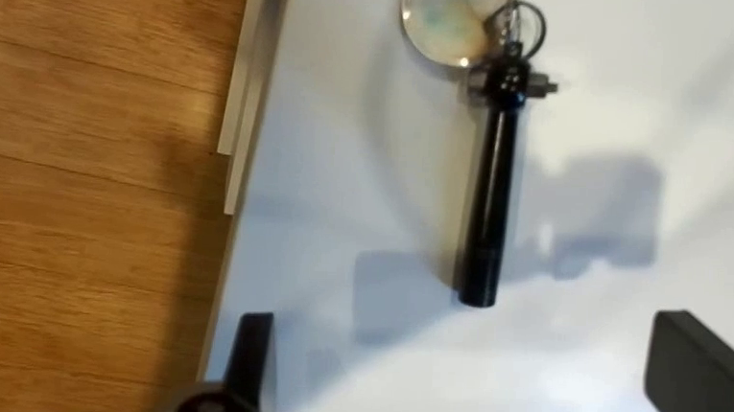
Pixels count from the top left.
Need to know if the surface at (261, 246) is further from the camera than the surface at (79, 354). Yes or no?

no

Judging from the image, how far is the surface at (504, 360) from the surface at (87, 266)?

about 86.2 centimetres

please estimate depth for the surface at (623, 226)

about 21.9 centimetres

Say how far the surface at (47, 355) is from the surface at (261, 246).

about 91.0 centimetres

What's the distance to the surface at (87, 266) from the camera position?

about 96.4 centimetres

How distant is the surface at (623, 226) from the surface at (79, 354)?

about 93.4 centimetres

Which one is less deep in the scene, the surface at (145, 381) or the surface at (504, 360)?

the surface at (504, 360)

